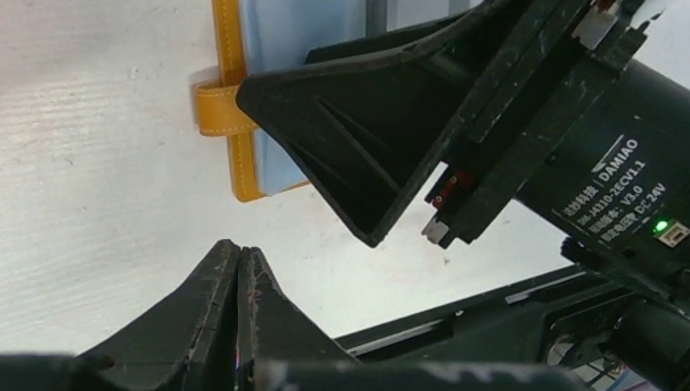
The spot at pixel <42, 267> appears at a camera distance of 10 in.
The spot at pixel <348, 192> sits 8 in from the camera.
A string stretched from the spot at pixel <33, 274> to the spot at pixel <644, 307> would measure 19 in.
Measured from the camera, the farther of the spot at pixel <644, 307> and the spot at pixel <72, 131> is the spot at pixel <644, 307>.
The estimated depth of the spot at pixel <33, 274> from the camera is 10 in.
